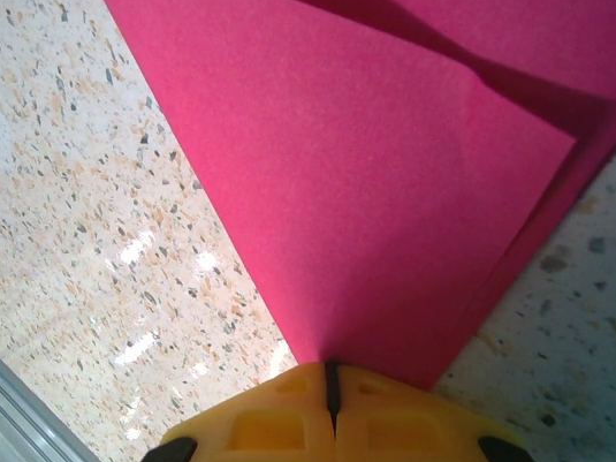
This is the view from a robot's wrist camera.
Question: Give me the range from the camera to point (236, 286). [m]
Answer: I'd say 0.101 m.

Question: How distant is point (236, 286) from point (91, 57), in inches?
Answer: approx 2.3 in

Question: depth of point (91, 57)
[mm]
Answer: I'd say 100 mm.

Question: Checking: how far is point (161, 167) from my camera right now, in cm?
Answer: The camera is 10.1 cm from point (161, 167).

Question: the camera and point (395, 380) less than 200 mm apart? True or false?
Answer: true

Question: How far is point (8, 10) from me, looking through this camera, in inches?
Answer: Roughly 4.4 in from the viewpoint.

